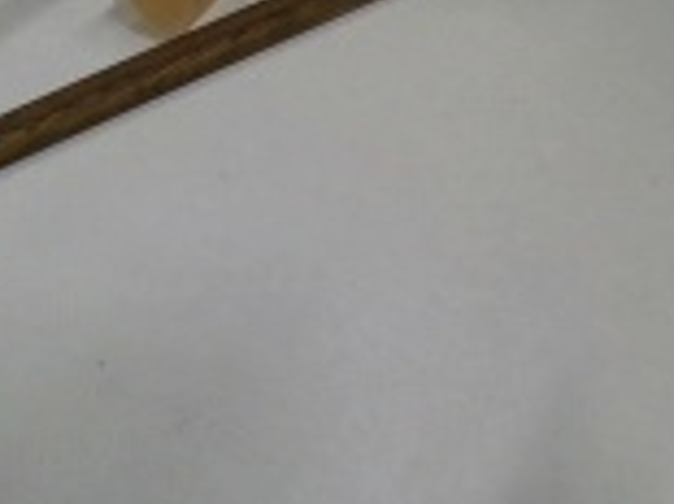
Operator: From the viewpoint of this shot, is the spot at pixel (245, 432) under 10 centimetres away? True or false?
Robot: False
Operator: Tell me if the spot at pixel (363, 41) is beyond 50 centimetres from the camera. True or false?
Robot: False
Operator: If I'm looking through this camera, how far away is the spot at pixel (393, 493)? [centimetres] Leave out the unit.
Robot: 15.0
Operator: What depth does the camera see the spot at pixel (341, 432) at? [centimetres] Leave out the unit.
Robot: 15.6
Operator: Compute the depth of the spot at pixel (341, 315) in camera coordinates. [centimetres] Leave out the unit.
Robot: 17.3
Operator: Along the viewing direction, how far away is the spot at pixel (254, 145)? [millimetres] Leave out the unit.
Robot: 200
